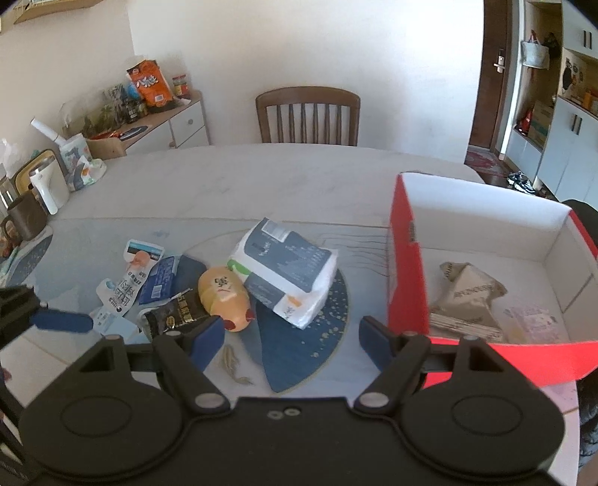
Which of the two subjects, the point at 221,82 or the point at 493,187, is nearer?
the point at 493,187

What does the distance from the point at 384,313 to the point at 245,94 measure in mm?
1175

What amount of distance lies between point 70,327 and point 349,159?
547 millimetres

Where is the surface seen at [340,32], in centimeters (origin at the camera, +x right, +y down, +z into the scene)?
(18.9, -89.8, 84.1)

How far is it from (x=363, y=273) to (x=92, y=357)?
30.0 centimetres

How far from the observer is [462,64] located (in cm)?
80.5

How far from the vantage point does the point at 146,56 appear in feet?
3.135

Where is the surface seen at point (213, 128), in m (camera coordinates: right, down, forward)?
(-0.390, -0.629, 1.229)

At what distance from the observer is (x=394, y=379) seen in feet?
0.209

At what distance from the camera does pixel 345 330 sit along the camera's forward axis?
27.4 centimetres

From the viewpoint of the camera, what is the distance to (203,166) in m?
0.570

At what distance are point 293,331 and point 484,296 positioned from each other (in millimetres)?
203

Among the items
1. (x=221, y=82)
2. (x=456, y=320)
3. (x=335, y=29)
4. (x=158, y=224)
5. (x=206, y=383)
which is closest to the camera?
(x=206, y=383)

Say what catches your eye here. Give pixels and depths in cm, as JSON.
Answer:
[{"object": "big tissue pack", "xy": [288, 269], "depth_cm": 28.4}, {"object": "crumpled tan packet", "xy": [467, 299], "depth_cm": 24.1}, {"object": "white sachet", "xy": [129, 279], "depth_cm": 31.9}, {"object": "black snack packet", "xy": [176, 314], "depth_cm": 26.2}, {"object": "dark blue mat", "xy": [303, 348], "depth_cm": 26.3}, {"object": "table", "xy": [262, 180], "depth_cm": 50.0}]

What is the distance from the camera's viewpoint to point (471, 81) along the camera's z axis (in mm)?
844

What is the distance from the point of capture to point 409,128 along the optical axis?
1.081m

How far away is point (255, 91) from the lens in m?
1.081

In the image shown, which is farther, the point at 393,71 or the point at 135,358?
the point at 393,71
